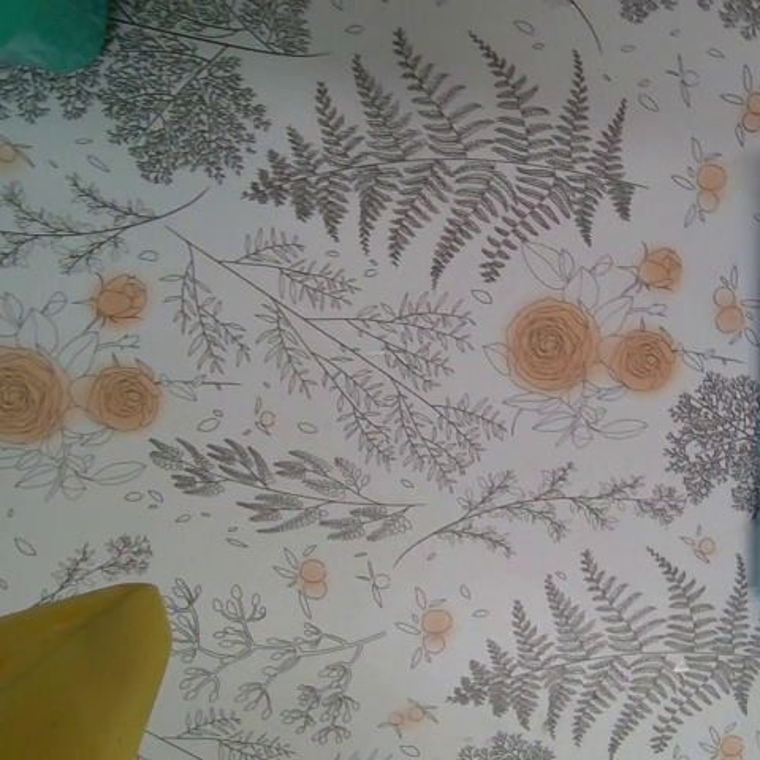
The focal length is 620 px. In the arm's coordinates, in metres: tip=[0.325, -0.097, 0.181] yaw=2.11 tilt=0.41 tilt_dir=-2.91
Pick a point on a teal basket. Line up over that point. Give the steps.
Teal basket: pixel (56, 35)
Spot straight below the gripper: (418, 439)
Offset right in the picture ≈ -0.116 m
Offset up in the picture ≈ 0.141 m
Picture right, in the arm's axes = (cos(yaw), sin(yaw)) = (cos(2.11), sin(2.11)) = (-0.513, 0.858)
Picture up, in the arm's axes = (-sin(yaw), cos(yaw)) = (-0.858, -0.513)
Move = offset right × picture right + offset up × picture up = -0.116 × (-0.513, 0.858) + 0.141 × (-0.858, -0.513) = (-0.061, -0.172) m
Goal = tip + move = (0.325, -0.097) + (-0.061, -0.172) = (0.264, -0.269) m
Length of the move = √((-0.061)² + (-0.172)²) = 0.182 m
Lined up to begin with (within 0.02 m)? 0.182 ≥ 0.02, so no
